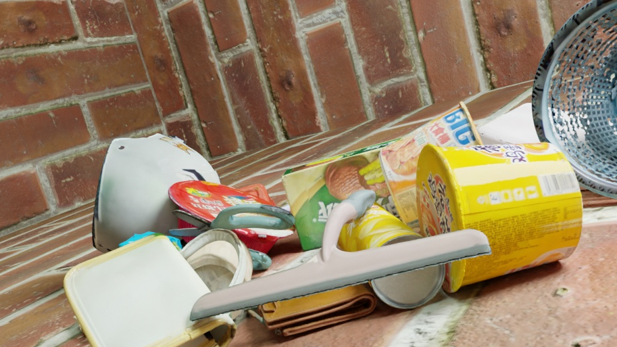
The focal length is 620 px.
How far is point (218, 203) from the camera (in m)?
0.874
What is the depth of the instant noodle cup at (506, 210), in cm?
56.9
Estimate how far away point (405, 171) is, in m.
0.685
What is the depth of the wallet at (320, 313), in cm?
63.5
